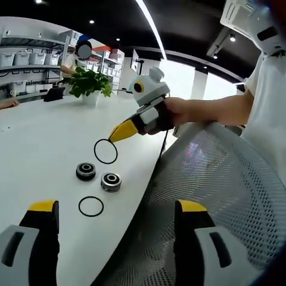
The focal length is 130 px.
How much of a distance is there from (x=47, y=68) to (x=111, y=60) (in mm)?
2371

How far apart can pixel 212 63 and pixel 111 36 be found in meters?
3.979

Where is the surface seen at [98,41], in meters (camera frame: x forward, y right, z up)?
(3.163, -1.385, 3.620)

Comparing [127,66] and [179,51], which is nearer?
[179,51]

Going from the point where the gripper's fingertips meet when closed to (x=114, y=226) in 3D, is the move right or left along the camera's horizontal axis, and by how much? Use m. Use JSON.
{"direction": "left", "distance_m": 0.025}

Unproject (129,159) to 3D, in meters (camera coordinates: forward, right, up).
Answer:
(0.354, -0.038, -0.046)

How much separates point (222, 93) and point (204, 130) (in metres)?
6.119

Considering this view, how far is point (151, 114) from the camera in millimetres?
223

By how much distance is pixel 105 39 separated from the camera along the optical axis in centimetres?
329.1

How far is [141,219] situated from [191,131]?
26.8cm

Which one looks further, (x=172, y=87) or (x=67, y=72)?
(x=172, y=87)

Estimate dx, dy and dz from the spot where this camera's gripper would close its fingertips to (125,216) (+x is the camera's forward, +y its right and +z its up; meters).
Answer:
(0.076, -0.010, -0.065)

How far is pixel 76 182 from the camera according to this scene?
0.725 ft

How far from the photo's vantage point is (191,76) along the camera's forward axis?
4.854 m

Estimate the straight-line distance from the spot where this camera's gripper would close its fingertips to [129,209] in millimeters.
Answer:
108

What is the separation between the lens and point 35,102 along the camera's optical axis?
76.2 cm

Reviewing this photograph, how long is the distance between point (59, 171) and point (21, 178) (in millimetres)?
95

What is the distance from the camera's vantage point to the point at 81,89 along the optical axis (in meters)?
0.785

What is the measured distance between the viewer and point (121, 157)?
1.152 feet

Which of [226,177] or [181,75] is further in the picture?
[181,75]

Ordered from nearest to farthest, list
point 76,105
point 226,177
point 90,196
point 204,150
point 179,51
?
1. point 226,177
2. point 90,196
3. point 204,150
4. point 76,105
5. point 179,51

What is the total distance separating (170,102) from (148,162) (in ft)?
0.589

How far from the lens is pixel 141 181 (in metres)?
0.282

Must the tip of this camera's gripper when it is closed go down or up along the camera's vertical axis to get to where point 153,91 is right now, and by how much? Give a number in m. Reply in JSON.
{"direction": "up", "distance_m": 0.165}

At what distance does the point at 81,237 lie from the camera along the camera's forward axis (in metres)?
0.128

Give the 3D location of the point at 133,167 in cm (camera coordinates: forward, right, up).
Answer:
(32.3, -2.5, -6.4)

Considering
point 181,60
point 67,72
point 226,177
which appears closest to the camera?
point 226,177
